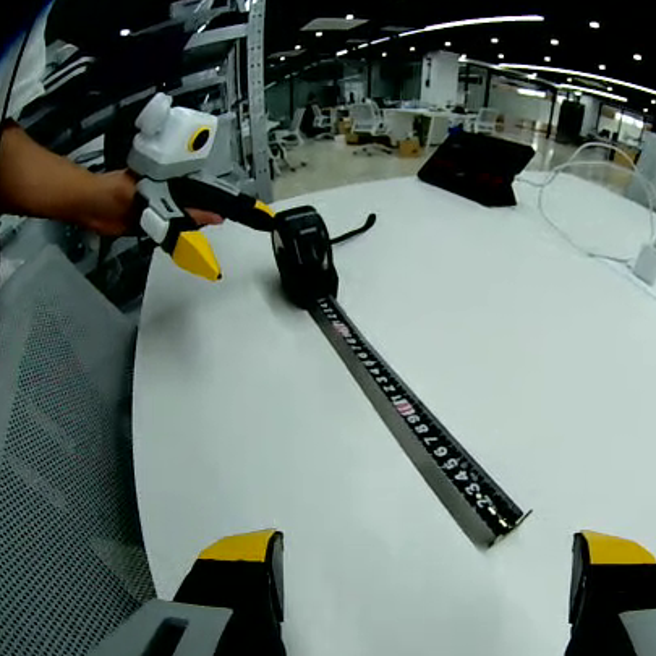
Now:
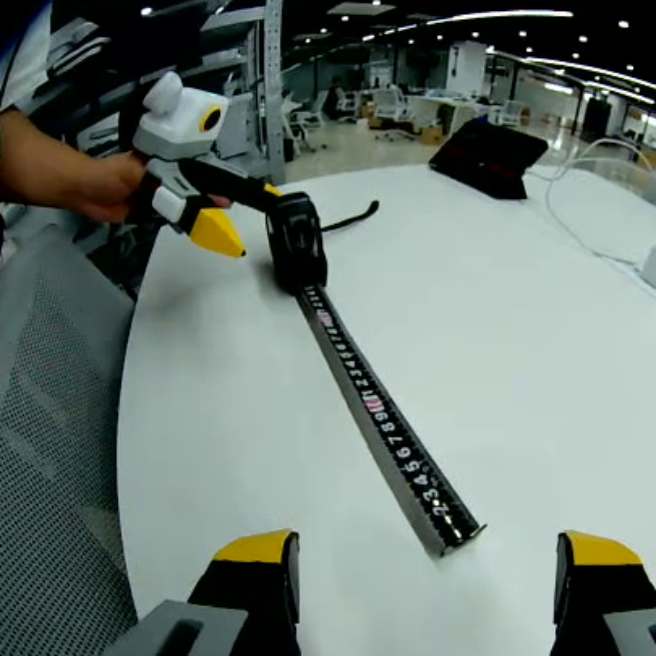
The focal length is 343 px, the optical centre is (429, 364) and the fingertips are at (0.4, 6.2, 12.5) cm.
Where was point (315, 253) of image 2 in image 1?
[324, 266]
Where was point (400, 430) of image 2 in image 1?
[434, 430]
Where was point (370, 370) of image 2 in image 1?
[395, 376]
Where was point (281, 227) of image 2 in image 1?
[291, 241]
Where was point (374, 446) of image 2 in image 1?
[410, 447]
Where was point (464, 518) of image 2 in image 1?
[508, 508]
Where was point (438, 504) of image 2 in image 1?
[480, 497]
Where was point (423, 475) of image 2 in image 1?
[462, 471]
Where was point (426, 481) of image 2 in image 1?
[466, 477]
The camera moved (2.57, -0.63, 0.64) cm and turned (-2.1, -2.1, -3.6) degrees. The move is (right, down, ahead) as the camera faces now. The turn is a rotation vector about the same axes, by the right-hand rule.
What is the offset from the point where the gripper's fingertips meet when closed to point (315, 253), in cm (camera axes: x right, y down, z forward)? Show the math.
Match in image 1: (324, 266)
Lens distortion: too large to triangulate
Depth ~ 28.6 cm
Right of the camera ~ -10.3 cm
Down from the camera ~ -10.0 cm
From the fingertips = (right, down, depth) - fingertips = (-10.3, -10.0, 28.6) - (0.4, 6.2, 12.5) = (-10.7, -16.2, 16.1) cm
Would closing now pinch that exact spot? no
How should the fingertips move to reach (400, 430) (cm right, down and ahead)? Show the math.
Match in image 1: (434, 430)
Lens distortion: small
Corrected for the turn = (434, 430) rotated by (2.1, 2.1, 3.6) degrees = (443, 418)
Parallax in x = 443 - 400 = 43 px
Pixels from centre = 443 - 429 = 14 px
Depth = (focal length * move right - pixels from centre * move ahead) / parallax = (343 * 2.57 - 14 * 0.64) / 43 = (881.51 - 8.96) / 43 = 872.55 / 43 = 20.3 cm
Right of the camera = (x - centre x) * depth / focal length = (400 - 429) * 20.3 / 343 = -1.7 cm
Down from the camera = (y - centre y) * depth / focal length = (430 - 364) * 20.3 / 343 = 3.9 cm
From the fingertips = (right, down, depth) - fingertips = (-1.7, 3.9, 20.3) - (0.4, 6.2, 12.5) = (-2.1, -2.3, 7.8) cm
Would closing now pinch that exact spot? no
